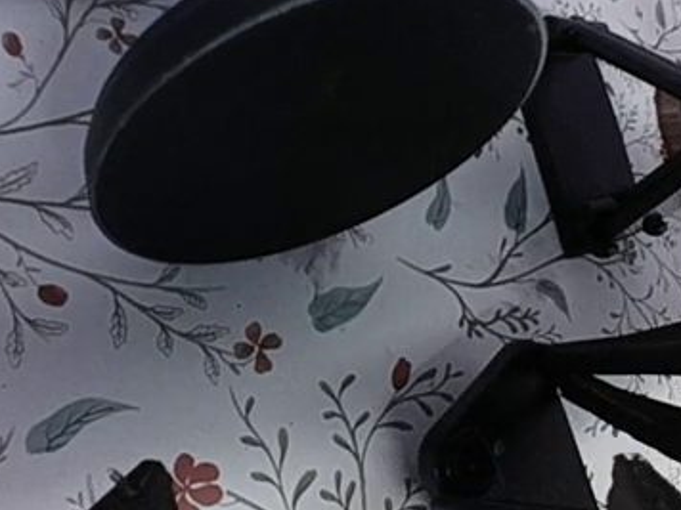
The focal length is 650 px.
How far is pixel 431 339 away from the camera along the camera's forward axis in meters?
0.232

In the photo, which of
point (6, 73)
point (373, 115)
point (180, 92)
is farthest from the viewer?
point (6, 73)

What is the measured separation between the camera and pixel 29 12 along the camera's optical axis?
0.550 feet

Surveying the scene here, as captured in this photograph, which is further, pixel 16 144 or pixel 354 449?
pixel 354 449

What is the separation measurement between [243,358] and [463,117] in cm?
9.4

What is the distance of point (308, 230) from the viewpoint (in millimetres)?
192

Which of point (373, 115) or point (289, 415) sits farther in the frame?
point (289, 415)

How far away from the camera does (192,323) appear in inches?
7.24

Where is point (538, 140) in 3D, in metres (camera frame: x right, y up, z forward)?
(0.090, 0.051, 0.282)

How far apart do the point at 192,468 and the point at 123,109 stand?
10.9cm

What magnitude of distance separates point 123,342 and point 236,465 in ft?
0.157

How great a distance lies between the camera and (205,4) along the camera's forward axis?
10.2cm

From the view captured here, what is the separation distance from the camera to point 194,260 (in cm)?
17.9

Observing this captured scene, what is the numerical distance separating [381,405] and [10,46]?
0.527 ft

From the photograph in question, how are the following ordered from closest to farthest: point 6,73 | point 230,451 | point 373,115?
1. point 373,115
2. point 6,73
3. point 230,451

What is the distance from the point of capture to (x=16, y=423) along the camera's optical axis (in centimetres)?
15.1

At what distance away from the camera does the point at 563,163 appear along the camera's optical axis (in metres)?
0.284

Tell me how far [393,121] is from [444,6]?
3.9 cm

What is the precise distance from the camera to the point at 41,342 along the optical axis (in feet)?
0.521

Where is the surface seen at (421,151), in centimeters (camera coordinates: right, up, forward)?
(2.2, 2.7, 17.1)

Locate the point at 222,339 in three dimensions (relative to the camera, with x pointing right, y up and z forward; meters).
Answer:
(-0.034, -0.025, 0.188)

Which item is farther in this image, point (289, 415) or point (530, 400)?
point (530, 400)
